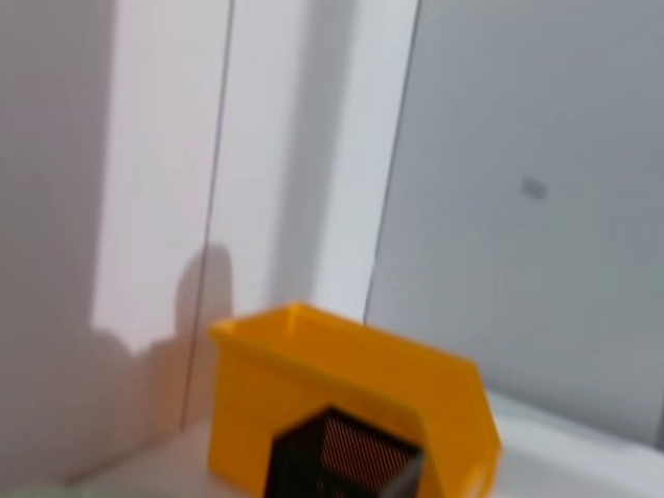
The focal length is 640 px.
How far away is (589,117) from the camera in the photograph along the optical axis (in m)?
0.801

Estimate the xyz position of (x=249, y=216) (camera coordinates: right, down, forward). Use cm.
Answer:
(-8.1, -3.2, 62.6)

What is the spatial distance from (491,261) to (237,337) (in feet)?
1.563

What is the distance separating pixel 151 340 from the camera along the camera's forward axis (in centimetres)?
53.3

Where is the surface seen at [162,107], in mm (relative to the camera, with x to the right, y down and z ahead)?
(-129, -109, 489)

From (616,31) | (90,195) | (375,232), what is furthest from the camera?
(375,232)

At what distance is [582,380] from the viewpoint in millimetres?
829

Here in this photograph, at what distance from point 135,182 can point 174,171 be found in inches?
1.64

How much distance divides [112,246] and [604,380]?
0.637m

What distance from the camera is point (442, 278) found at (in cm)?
89.7

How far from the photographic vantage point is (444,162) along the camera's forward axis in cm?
88.2

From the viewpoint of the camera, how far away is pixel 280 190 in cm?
66.8

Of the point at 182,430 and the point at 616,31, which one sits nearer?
the point at 182,430

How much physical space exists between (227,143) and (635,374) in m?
0.582

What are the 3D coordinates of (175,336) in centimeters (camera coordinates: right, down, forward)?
(-13.8, 7.7, 56.0)

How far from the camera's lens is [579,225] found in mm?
817

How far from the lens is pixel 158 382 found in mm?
553

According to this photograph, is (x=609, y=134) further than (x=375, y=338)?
Yes

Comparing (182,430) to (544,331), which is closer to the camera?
(182,430)

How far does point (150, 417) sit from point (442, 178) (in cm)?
51.7

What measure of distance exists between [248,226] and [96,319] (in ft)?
0.633

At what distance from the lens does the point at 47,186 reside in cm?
41.5

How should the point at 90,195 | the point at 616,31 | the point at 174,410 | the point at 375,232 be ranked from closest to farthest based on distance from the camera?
the point at 90,195 < the point at 174,410 < the point at 616,31 < the point at 375,232
